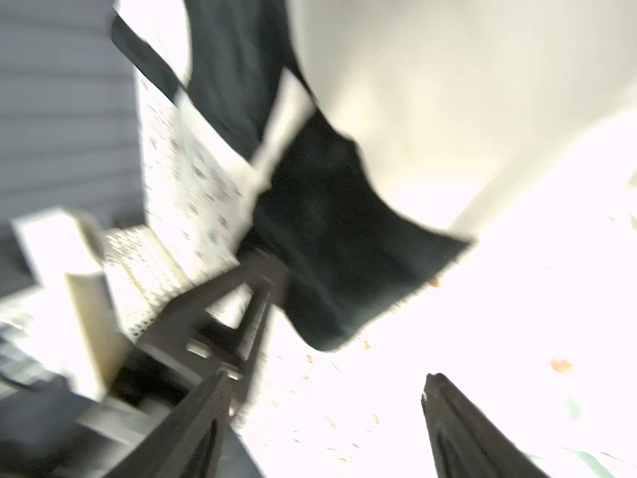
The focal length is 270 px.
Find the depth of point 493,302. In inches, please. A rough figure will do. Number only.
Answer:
7
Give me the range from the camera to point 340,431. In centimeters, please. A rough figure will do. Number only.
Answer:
35
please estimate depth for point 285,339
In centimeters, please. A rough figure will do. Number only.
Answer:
37
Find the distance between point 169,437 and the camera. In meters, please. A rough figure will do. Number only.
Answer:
0.07
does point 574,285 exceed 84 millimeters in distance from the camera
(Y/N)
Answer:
Y
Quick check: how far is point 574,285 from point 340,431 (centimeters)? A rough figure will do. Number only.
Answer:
31
